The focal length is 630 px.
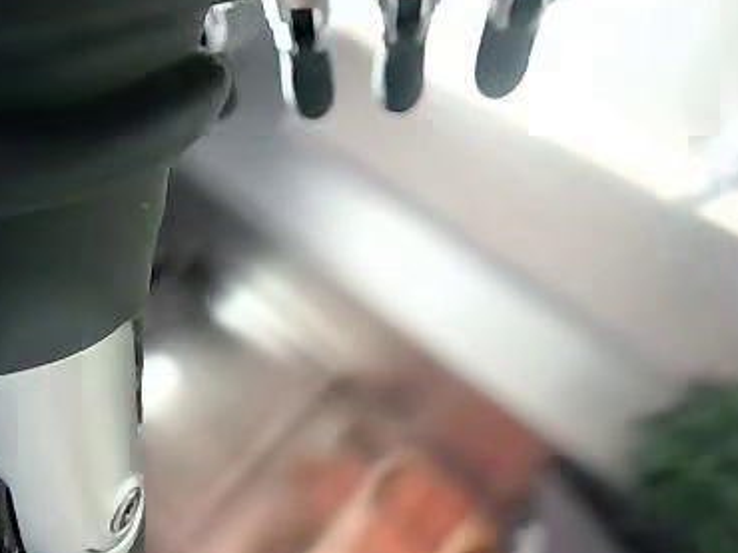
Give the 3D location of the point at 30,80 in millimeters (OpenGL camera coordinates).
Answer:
(-29, 17, -51)

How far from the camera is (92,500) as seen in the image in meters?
0.084

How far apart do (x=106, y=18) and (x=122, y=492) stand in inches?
2.60

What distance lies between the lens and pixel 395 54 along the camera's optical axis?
15.9 centimetres

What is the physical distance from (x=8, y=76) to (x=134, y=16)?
12mm

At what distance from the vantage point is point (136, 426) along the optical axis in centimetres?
8.8

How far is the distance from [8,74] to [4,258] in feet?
0.064

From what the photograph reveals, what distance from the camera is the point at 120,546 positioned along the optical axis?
9.2 centimetres

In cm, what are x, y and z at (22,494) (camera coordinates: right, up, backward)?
(-4.5, -2.8, -7.8)

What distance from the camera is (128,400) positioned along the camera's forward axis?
0.275 feet

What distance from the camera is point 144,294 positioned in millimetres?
79

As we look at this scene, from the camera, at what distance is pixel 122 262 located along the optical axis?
0.233 ft

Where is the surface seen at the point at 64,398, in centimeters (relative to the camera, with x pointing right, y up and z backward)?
(-3.7, -1.5, -7.4)

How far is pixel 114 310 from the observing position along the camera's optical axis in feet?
0.242

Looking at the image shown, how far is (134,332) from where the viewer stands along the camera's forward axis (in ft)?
0.267
